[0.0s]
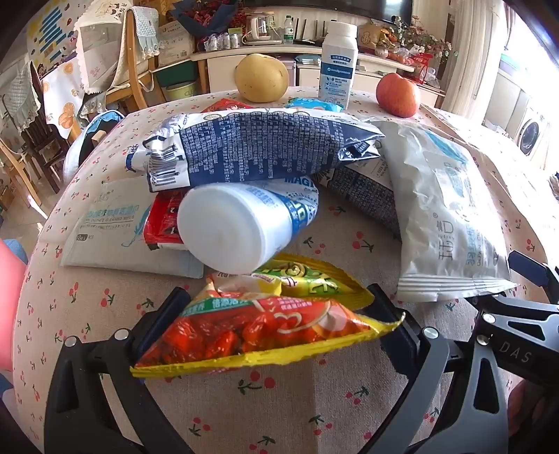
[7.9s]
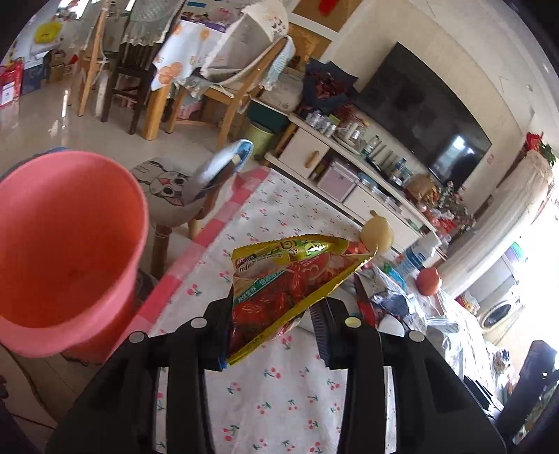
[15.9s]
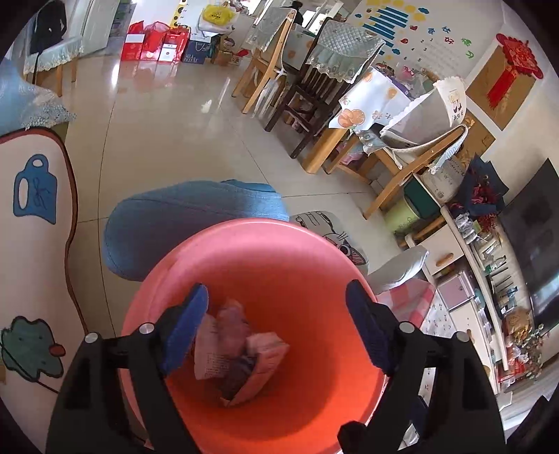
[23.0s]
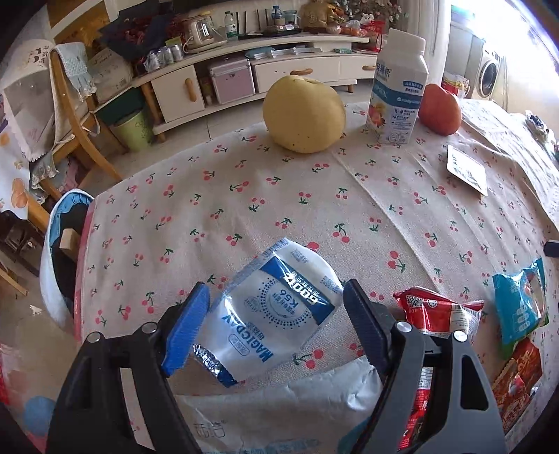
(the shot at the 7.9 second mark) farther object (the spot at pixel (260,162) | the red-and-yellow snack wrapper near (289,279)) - the spot at pixel (260,162)
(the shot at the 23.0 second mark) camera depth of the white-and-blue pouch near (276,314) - 11 centimetres
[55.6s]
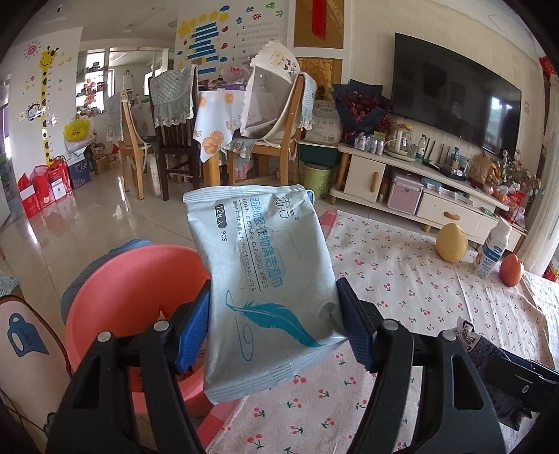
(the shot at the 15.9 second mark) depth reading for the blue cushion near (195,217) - 21 centimetres
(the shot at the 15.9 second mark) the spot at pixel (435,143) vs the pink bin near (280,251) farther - the spot at pixel (435,143)
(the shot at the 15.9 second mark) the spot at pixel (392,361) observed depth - 6 centimetres
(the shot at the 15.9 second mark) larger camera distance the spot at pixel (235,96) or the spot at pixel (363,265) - the spot at pixel (235,96)
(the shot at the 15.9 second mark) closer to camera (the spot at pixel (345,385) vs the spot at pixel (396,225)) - the spot at pixel (345,385)
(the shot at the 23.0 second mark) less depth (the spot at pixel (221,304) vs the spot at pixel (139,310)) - the spot at pixel (221,304)
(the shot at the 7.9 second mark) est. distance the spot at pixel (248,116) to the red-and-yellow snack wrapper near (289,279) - 158 centimetres
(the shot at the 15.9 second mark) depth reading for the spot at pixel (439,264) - 110 centimetres
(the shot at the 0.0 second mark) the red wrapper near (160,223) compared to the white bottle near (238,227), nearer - the white bottle
